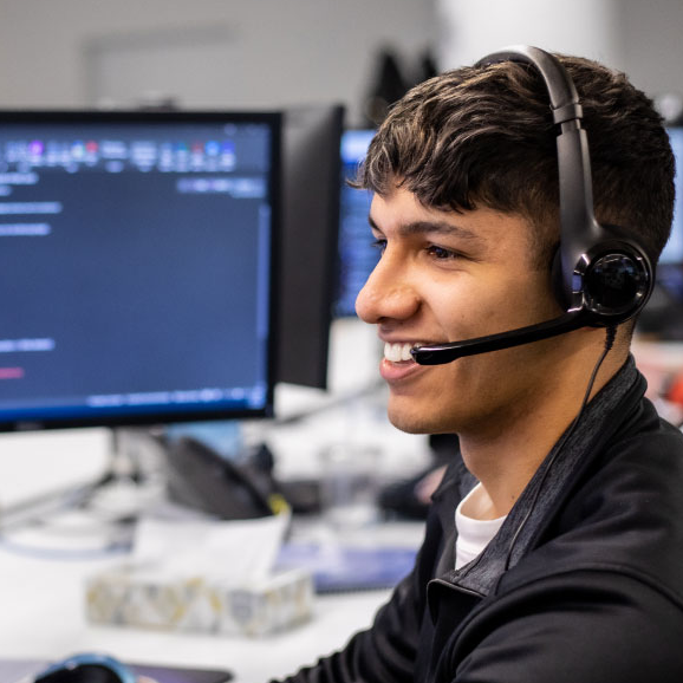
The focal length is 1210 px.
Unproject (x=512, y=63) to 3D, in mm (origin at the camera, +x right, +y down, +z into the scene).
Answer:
(123, -200, 875)

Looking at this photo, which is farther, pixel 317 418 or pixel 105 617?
pixel 317 418

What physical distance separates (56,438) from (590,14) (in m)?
2.31

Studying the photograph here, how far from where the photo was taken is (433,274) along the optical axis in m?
0.85

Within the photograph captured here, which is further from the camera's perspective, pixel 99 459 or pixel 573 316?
pixel 99 459

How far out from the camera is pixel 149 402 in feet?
4.78

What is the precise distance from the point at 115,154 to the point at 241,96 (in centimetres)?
554

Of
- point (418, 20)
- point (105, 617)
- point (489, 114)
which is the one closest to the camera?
point (489, 114)

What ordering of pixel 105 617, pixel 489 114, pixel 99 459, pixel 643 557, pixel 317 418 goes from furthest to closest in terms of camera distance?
pixel 317 418
pixel 99 459
pixel 105 617
pixel 489 114
pixel 643 557

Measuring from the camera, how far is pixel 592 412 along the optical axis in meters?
0.82

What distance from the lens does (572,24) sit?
3822 mm

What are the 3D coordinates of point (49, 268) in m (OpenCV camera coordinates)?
(-0.33, -0.08, 1.40)

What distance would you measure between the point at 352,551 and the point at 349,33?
5.27 metres

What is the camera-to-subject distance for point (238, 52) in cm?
683

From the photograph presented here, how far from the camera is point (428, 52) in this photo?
3887 mm

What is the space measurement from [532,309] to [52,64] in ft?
22.6

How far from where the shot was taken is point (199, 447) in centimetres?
164

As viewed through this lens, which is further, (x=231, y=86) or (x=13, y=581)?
(x=231, y=86)

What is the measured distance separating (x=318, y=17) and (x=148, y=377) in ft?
17.9

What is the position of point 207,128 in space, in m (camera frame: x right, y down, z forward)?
(-0.16, -0.25, 1.44)

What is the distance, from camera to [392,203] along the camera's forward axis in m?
0.87

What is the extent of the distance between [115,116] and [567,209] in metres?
0.75

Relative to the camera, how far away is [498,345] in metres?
0.81
